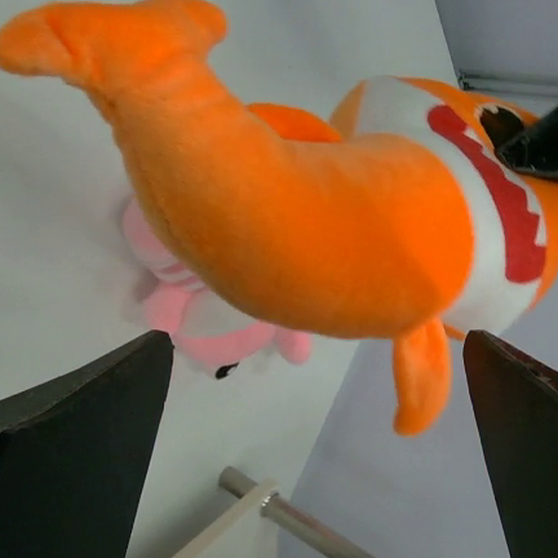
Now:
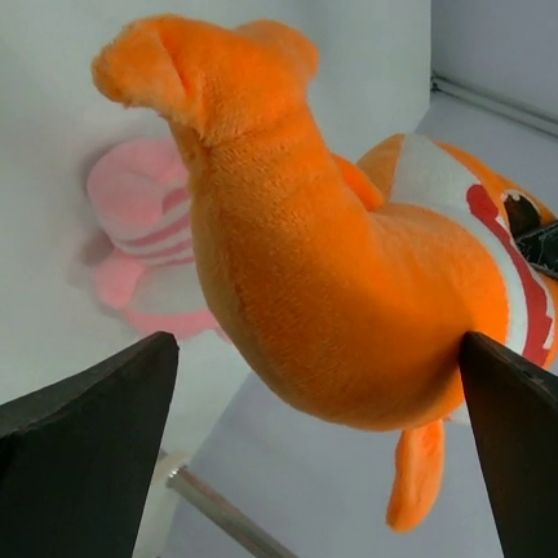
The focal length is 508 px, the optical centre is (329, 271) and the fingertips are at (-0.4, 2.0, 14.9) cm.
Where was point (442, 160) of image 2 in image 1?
[402, 91]
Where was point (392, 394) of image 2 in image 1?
[333, 289]
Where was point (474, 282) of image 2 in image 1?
[414, 183]
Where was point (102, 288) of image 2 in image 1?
[154, 319]
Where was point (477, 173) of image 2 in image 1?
[442, 95]
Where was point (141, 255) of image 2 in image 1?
[180, 281]
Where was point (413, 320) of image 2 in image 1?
[333, 217]
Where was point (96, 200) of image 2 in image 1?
[129, 235]
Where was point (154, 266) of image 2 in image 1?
[195, 292]
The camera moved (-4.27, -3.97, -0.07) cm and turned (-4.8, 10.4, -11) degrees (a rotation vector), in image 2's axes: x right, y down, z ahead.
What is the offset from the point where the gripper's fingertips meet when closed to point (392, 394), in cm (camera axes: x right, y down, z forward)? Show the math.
Same point in image 1: (333, 289)
Lens distortion: small
With the camera's turn undone = (333, 289) rotated by (4.8, -10.4, 11) degrees = (241, 238)
Shift in y = 238 - 394 = -156 px
Pixels from centre = 238 - 271 = -33 px
Depth = (focal length * move down - pixels from centre * move ahead) / shift = (508 * (-3.97) - (-33) * (-0.07)) / (-156) = (-2016.76 - 2.31) / (-156) = -2019.07 / (-156) = 12.9 cm
Right of the camera = (x - centre x) * depth / focal length = (392 - 329) * 12.9 / 508 = 1.6 cm
Down from the camera = (y - centre y) * depth / focal length = (394 - 271) * 12.9 / 508 = 3.1 cm
From the fingertips = (right, down, depth) - fingertips = (1.6, 3.1, 12.9) - (-0.4, 2.0, 14.9) = (2.0, 1.1, -2.0) cm
Between the fingers? yes
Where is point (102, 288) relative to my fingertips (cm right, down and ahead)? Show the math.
Same point in image 1: (154, 319)
Lens distortion: small
With the camera's turn undone = (154, 319) rotated by (4.8, -10.4, 11) degrees = (41, 232)
Shift in x = 41 - 102 = -61 px
Pixels from centre = 41 - 329 = -288 px
Depth = (focal length * move right - pixels from centre * move ahead) / shift = (508 * (-4.27) - (-288) * (-0.07)) / (-61) = (-2169.16 - 20.16) / (-61) = -2189.32 / (-61) = 35.9 cm
Right of the camera = (x - centre x) * depth / focal length = (102 - 329) * 35.9 / 508 = -16.0 cm
Down from the camera = (y - centre y) * depth / focal length = (288 - 271) * 35.9 / 508 = 1.2 cm
From the fingertips = (right, down, depth) - fingertips = (-16.0, 1.2, 35.9) - (-0.4, 2.0, 14.9) = (-15.6, -0.8, 21.0) cm
Between the fingers? no
